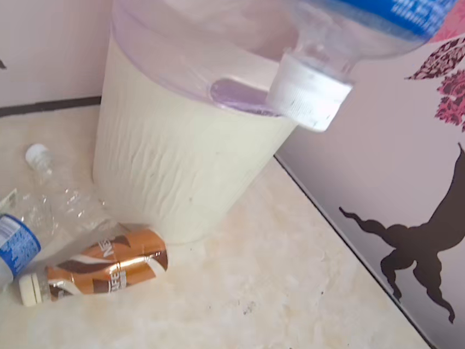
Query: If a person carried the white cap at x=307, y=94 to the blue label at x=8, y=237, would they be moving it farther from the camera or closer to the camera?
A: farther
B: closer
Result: A
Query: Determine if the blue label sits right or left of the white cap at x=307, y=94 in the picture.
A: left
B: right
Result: A
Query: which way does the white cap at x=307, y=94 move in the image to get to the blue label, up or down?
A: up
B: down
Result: B
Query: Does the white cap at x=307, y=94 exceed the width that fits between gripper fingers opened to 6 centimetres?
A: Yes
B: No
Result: B
